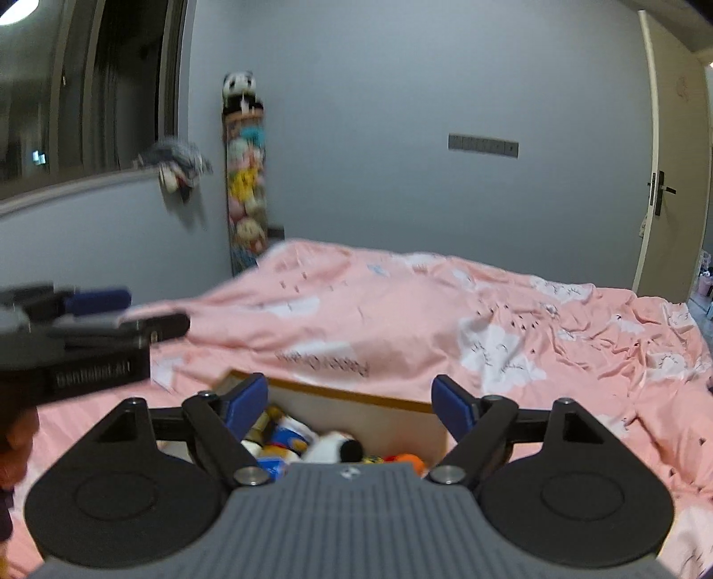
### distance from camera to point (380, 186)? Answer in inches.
That's 76.9 in.

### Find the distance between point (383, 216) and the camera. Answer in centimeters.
Somewhere near 201.5 cm.

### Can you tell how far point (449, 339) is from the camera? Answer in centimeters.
58.1 cm, roughly.

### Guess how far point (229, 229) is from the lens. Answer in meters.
Close to 2.153 m.

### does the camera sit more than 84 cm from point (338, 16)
Yes.

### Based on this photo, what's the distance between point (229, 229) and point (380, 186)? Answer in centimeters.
Estimated: 105.7 cm.

